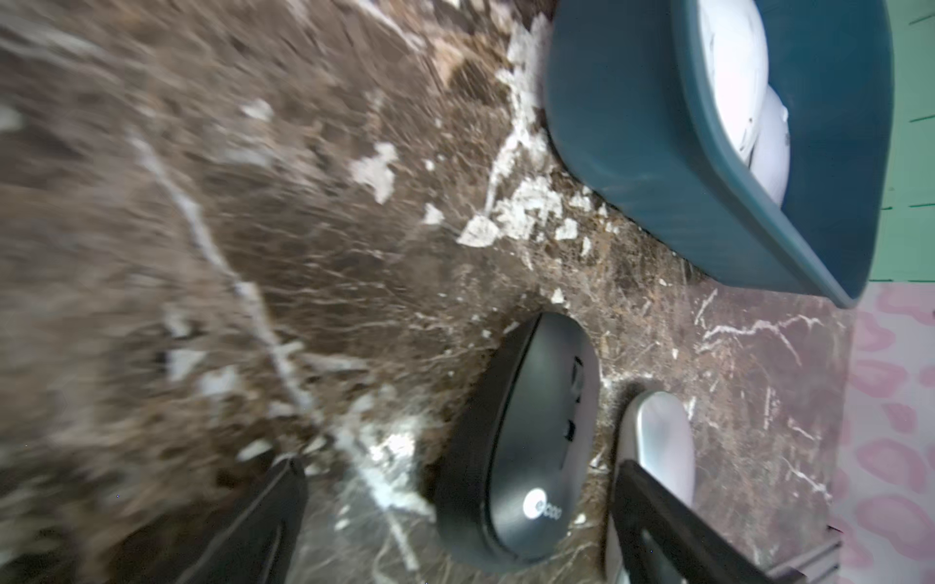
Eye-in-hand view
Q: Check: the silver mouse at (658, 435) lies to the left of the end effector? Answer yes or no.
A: No
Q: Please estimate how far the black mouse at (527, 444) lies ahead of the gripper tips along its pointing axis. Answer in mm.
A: 19mm
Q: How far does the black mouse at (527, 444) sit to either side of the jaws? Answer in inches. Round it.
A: Right 1in
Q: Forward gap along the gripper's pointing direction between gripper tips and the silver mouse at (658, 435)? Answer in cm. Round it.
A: 6cm
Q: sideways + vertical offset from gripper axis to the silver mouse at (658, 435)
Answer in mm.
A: Right 110mm, down 59mm
